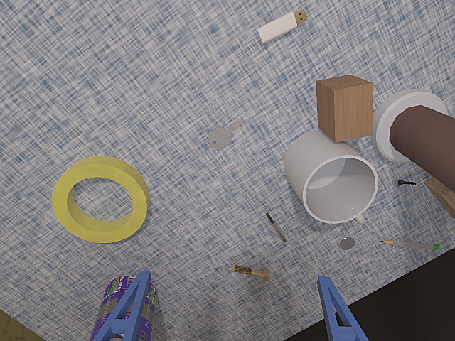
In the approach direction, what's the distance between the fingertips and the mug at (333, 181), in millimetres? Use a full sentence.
The mug at (333, 181) lies ahead of the gripper tips, along the gripper axis, by 269 mm.
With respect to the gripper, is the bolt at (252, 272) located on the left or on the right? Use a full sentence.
To bring the tool in line with the bolt at (252, 272), nudge it right.
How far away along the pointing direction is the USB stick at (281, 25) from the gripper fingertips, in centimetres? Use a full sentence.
The forward offset of the USB stick at (281, 25) from the gripper's fingertips along the approach axis is 28.8 cm.
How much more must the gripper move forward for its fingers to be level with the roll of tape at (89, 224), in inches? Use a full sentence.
The gripper's remaining advance to be level with the roll of tape at (89, 224) is 8.4 in.
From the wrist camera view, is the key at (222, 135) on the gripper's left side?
Yes.
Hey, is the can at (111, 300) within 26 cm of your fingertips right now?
No.
